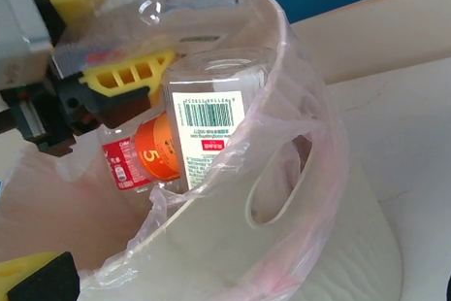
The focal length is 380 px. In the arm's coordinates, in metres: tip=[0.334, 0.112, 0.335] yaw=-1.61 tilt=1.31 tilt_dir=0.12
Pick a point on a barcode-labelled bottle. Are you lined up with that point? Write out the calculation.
Barcode-labelled bottle: pixel (212, 87)
Where the gripper would land if lowered vertically: below the image
Gap right in the image ≈ -0.032 m
Gap up in the image ≈ 0.106 m
Image right, in the arm's axes = (cos(yaw), sin(yaw)) = (cos(-1.61), sin(-1.61)) = (-0.039, -0.999)
Image up, in the arm's axes = (-sin(yaw), cos(yaw)) = (0.999, -0.039)
Move = gap right * image right + gap up * image up = -0.032 * (-0.039, -0.999) + 0.106 * (0.999, -0.039) = (0.107, 0.028) m
Target = tip + move = (0.334, 0.112) + (0.107, 0.028) = (0.441, 0.140) m
Distance to move = sqrt(0.107^2 + 0.028^2) = 0.111 m
Lined up (within 0.02 m)? 0.111 >= 0.02, so no
